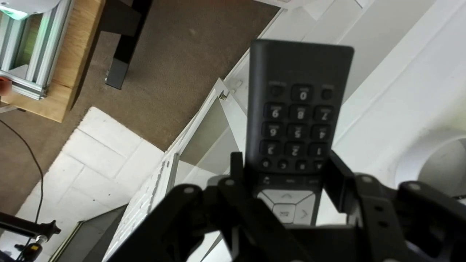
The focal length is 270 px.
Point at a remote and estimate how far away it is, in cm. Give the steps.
Location: (298, 70)
Endpoints: (246, 129), (333, 136)
Span in pixels = √((333 − 246)² + (136 − 129)²) = 87 px
Physical span ≈ 4.5 cm
Distance from the camera = focal length × physical span / span in pixels = 270 × 4.5 / 87 = 14.0 cm
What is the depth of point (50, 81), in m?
0.667
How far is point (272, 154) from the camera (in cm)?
14.0
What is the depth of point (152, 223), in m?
0.096
